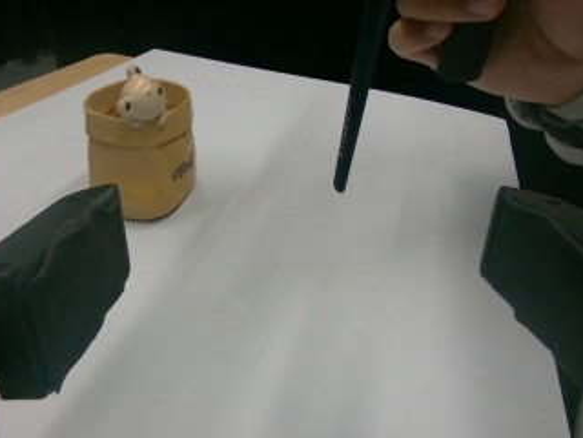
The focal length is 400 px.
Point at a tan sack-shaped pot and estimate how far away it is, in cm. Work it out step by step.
Position in the image: (141, 157)
Edges: (87, 153), (194, 146)
Size in pixels = sqrt((194 - 87)^2 + (153 - 146)^2) = 107 px
Actual size: about 7.3 cm
Depth = focal length * actual size / size in pixels = 400 * 7.3 / 107 = 27.3 cm
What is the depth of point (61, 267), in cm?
6.8
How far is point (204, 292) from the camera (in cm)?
24.5
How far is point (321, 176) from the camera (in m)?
0.359
